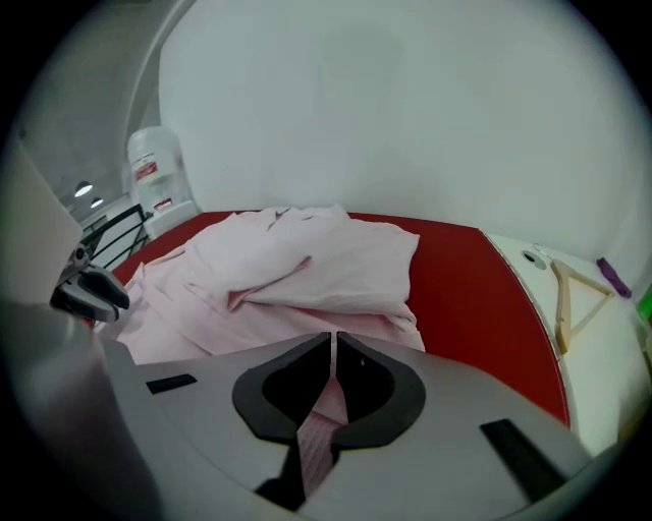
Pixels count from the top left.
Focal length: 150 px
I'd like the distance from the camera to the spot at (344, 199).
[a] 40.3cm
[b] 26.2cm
[a] 40.3cm
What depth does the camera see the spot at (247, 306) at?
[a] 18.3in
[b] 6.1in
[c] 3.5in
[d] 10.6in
[b] 6.1in
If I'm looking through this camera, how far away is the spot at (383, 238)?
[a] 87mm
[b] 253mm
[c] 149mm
[b] 253mm
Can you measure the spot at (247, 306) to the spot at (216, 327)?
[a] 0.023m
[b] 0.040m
[b] 0.040m
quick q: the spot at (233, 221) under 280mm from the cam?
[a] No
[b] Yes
[a] No
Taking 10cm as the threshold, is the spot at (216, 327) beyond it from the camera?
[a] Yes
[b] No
[a] Yes
